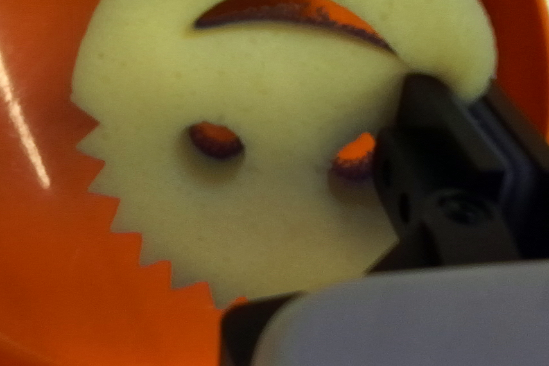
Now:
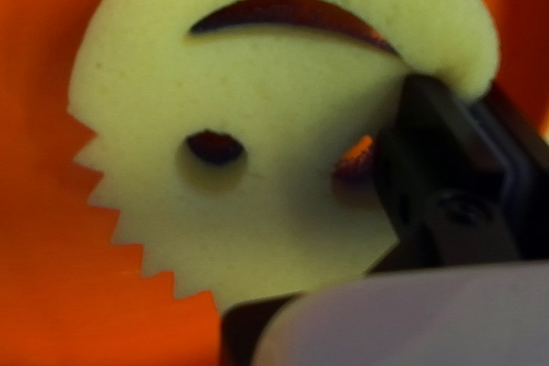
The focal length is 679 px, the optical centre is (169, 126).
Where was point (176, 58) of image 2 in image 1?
moved
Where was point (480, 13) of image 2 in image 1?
moved
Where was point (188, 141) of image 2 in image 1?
moved
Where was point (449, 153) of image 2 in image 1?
on the gripper
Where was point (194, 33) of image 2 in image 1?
moved
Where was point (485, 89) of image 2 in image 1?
on the gripper
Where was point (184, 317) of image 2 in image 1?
hidden
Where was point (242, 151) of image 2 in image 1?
moved
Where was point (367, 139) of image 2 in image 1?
moved
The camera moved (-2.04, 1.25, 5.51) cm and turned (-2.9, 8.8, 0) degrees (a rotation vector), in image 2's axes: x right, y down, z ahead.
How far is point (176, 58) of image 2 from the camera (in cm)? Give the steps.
Same point in image 1: it moved, so can't triangulate
Estimated depth ≈ 14.7 cm
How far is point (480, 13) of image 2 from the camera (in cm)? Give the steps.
Same point in image 1: it moved, so can't triangulate
Estimated depth ≈ 13.7 cm
